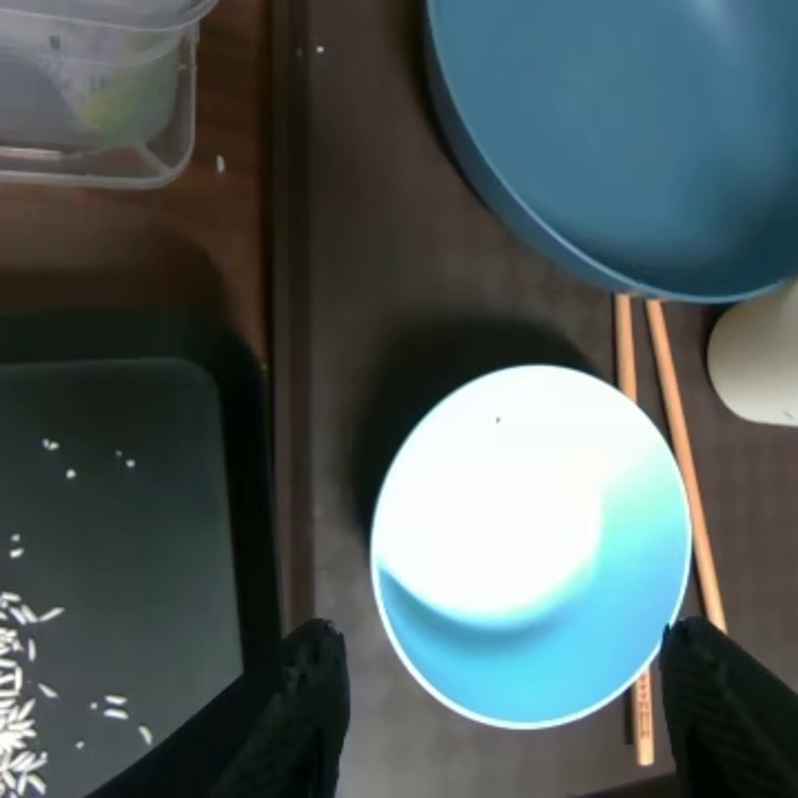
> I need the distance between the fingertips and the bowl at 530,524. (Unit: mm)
194 mm
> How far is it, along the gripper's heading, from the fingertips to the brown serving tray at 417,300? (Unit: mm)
196 mm
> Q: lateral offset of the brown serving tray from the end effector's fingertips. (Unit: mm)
left 31 mm
